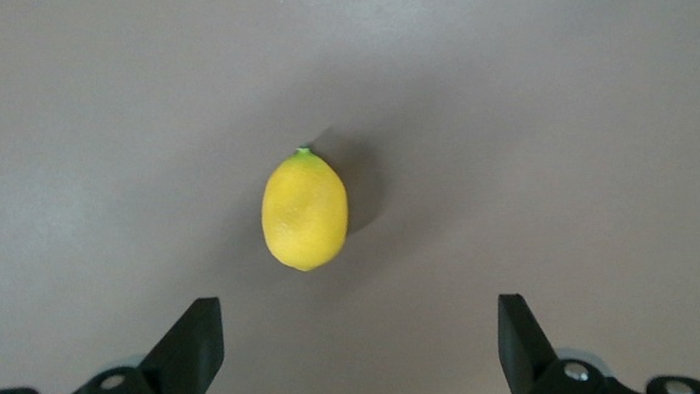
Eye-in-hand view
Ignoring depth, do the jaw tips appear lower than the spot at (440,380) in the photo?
no

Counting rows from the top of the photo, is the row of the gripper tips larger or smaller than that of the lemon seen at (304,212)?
larger

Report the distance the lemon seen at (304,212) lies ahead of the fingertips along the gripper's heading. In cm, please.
~16.6 cm

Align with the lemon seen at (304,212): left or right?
left

